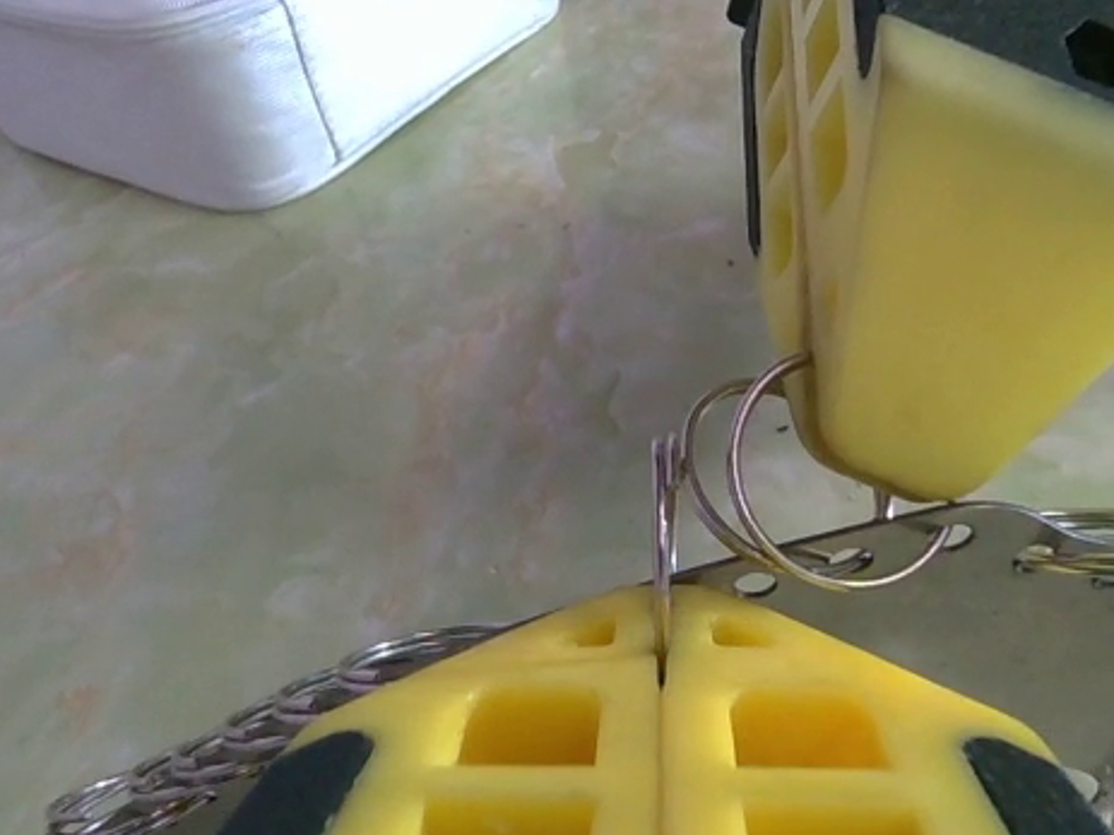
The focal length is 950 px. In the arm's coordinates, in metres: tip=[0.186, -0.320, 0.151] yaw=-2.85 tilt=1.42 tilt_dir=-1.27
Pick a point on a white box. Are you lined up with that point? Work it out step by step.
White box: at (205, 25)
Going straight down, the gripper lands: below the image
Gap right in the image ~ -0.184 m
Gap up in the image ~ 0.288 m
Image right, in the arm's axes = (cos(yaw), sin(yaw)) = (cos(-2.85), sin(-2.85)) = (-0.958, -0.287)
Image up, in the arm's axes = (-sin(yaw), cos(yaw)) = (0.287, -0.958)
Move = gap right * image right + gap up * image up = -0.184 * (-0.958, -0.287) + 0.288 * (0.287, -0.958) = (0.259, -0.223) m
New position = tip + move = (0.186, -0.320) + (0.259, -0.223) = (0.445, -0.543) m
Distance to move = sqrt(0.259**2 + (-0.223)**2) = 0.342 m
Lined up (within 0.02 m)? 0.342 >= 0.02, so no
